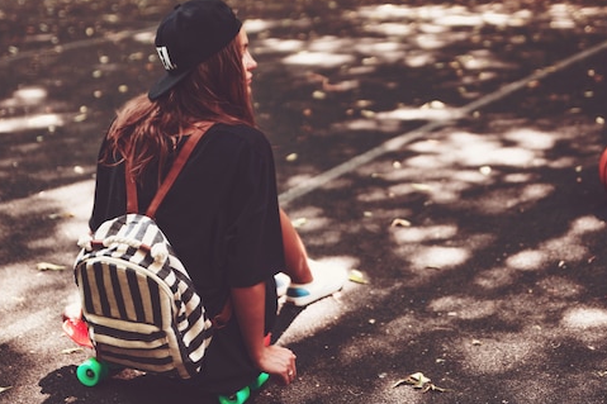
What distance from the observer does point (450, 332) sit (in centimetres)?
454

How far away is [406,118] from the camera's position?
8374mm

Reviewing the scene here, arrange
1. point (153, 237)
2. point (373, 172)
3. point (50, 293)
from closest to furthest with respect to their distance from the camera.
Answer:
1. point (153, 237)
2. point (50, 293)
3. point (373, 172)

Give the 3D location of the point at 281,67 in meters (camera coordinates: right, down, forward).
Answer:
(-0.23, -1.42, 10.58)

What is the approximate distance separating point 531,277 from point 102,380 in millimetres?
2242

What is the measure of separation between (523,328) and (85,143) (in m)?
4.29

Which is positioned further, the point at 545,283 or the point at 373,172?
the point at 373,172

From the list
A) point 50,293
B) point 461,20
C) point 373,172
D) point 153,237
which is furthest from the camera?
point 461,20

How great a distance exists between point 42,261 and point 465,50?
7.12 metres

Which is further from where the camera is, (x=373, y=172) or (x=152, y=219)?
(x=373, y=172)

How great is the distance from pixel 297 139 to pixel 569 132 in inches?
83.7

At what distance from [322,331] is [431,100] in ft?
15.6

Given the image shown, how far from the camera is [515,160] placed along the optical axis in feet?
23.4

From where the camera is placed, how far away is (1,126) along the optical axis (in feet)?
27.3

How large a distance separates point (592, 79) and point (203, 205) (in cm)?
682

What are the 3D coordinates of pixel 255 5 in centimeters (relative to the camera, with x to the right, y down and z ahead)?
(-74, -302, 1538)

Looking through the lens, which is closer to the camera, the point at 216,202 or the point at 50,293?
the point at 216,202

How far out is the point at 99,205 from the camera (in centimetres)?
397

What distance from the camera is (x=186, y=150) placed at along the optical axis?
3.67 metres

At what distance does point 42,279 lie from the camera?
520cm

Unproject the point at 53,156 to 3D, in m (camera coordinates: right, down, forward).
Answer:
(-1.83, -0.34, 7.41)

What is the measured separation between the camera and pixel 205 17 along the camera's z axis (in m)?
3.62

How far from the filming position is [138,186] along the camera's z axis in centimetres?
375
